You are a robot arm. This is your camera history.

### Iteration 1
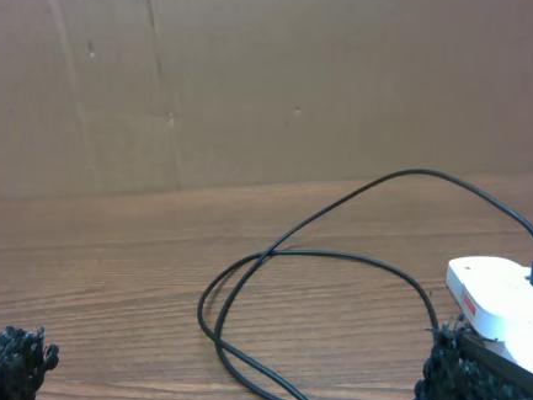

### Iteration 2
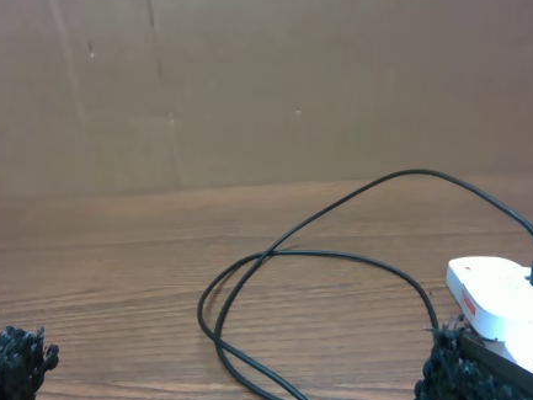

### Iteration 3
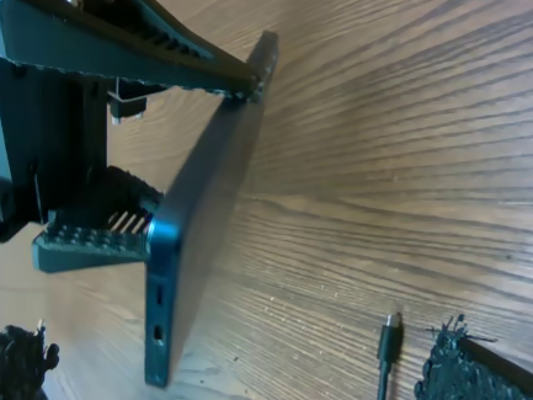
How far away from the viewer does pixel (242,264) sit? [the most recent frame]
~0.354 meters
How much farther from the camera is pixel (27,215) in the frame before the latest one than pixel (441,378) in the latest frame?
0.513 meters
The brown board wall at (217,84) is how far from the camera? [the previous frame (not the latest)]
~0.576 meters
